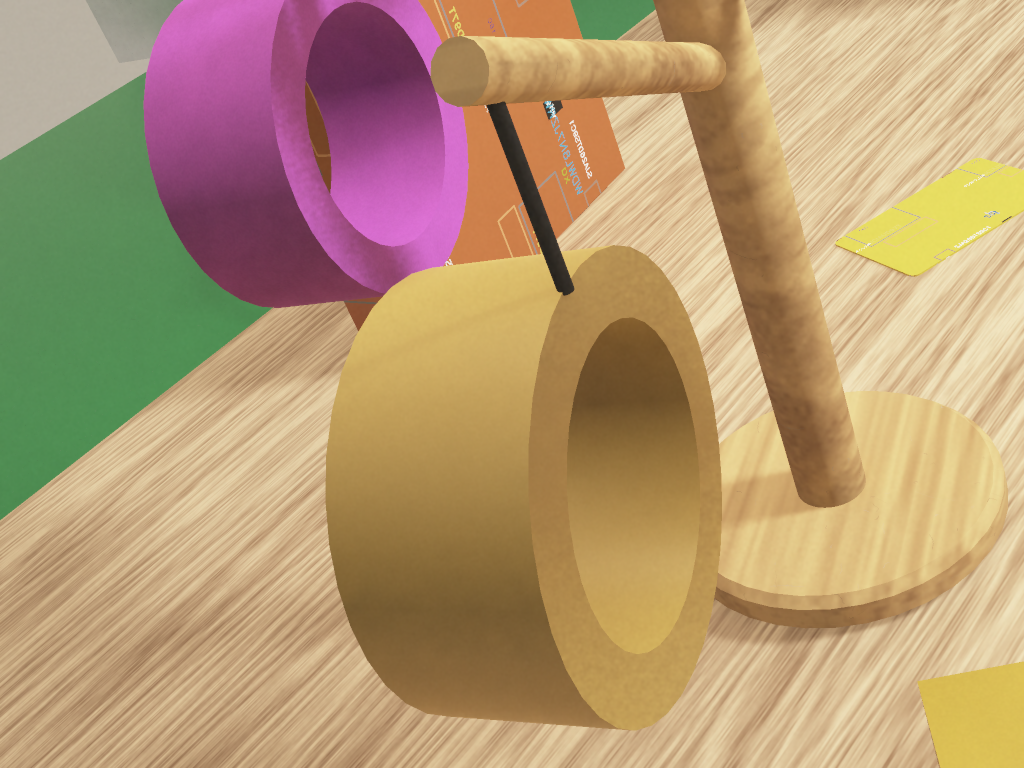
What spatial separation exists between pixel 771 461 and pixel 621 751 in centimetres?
12.0

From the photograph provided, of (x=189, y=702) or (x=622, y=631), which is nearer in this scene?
(x=622, y=631)

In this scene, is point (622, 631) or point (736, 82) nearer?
point (622, 631)

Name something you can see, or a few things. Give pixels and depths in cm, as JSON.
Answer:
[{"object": "card", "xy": [940, 218], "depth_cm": 56.0}]

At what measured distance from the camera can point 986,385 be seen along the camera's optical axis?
1.504ft

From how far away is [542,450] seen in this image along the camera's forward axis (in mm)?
247

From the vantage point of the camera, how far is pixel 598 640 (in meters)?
0.26

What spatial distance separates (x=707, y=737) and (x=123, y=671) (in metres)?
0.24

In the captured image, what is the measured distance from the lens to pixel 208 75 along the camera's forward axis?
363mm

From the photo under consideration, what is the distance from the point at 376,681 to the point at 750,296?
0.615 ft

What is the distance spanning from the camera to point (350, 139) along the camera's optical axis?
17.66 inches

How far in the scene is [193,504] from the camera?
58.2 cm

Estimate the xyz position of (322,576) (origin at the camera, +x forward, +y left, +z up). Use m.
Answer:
(0.503, 0.075, -0.076)

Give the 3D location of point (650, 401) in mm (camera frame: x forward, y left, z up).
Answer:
(322, -35, -4)

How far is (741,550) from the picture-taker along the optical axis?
1.350 ft

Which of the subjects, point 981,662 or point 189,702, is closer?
point 981,662

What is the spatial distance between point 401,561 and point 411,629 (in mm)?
16

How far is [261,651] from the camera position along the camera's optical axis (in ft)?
1.56
